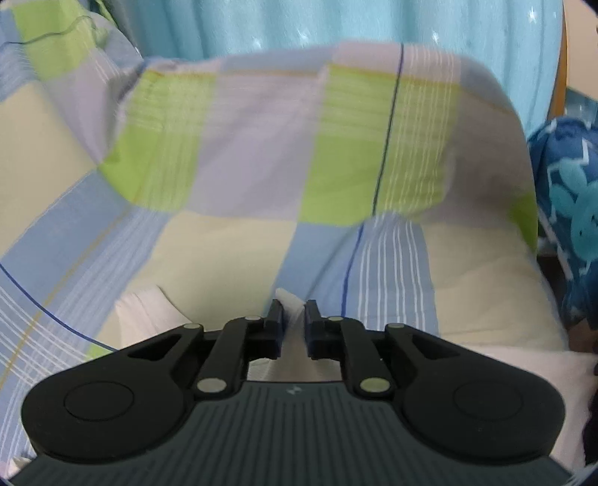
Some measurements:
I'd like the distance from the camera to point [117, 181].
About 28.8 cm
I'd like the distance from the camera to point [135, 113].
About 27.4 cm
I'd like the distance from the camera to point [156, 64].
About 27.0 cm
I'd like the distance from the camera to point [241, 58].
About 24.9 cm
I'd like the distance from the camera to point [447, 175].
About 25.2 cm
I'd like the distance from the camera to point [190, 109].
About 26.6 cm
